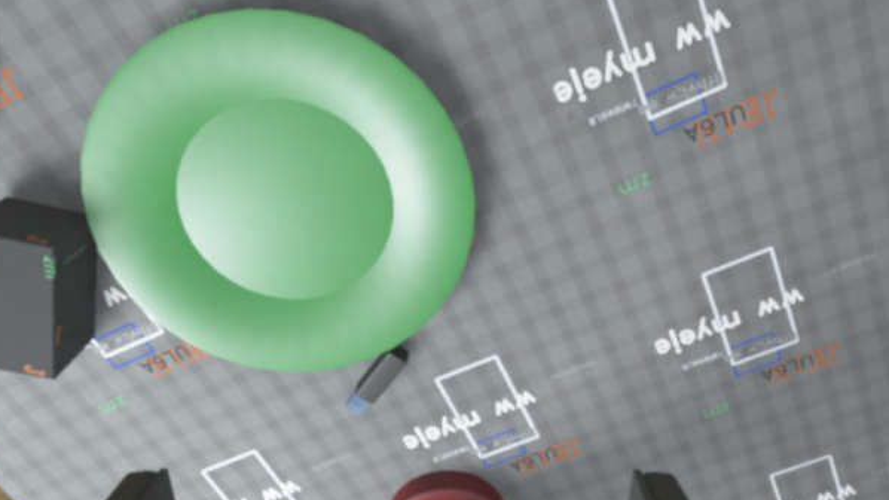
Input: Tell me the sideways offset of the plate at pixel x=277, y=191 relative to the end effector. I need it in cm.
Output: 9.3 centimeters left.
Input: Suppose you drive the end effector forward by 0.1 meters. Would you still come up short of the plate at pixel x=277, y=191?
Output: Yes.
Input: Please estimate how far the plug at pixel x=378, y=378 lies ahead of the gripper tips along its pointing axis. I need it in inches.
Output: About 8.8 inches.
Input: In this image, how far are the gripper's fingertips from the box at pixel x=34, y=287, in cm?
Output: About 29.7 centimeters.
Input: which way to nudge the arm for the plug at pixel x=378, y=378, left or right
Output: Left.
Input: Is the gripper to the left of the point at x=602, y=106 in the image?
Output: Yes.
